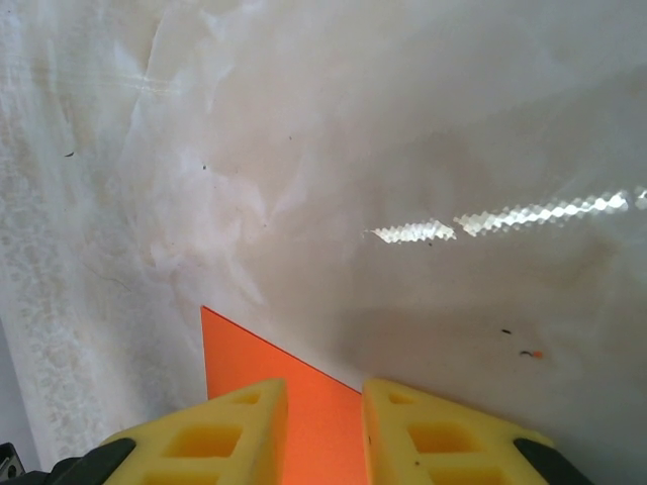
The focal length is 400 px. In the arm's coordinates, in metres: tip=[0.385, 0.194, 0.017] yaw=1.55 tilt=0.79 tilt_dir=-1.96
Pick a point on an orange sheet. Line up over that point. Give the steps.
Orange sheet: at (325, 452)
Spot straight below the gripper: (346, 384)
Offset right in the image ≈ -0.008 m
Offset up in the image ≈ -0.025 m
Image right, in the arm's axes = (cos(yaw), sin(yaw)) = (cos(1.55), sin(1.55)) = (0.021, 1.000)
Image up, in the arm's axes = (-sin(yaw), cos(yaw)) = (-1.000, 0.021)
Move = offset right × image right + offset up × image up = -0.008 × (0.021, 1.000) + (-0.025) × (-1.000, 0.021) = (0.025, -0.009) m
New position = tip + move = (0.385, 0.194) + (0.025, -0.009) = (0.410, 0.185) m
Length of the move = √(0.025² + (-0.009)²) = 0.027 m
Lined up before moving (within 0.02 m)? 0.027 ≥ 0.02, so no
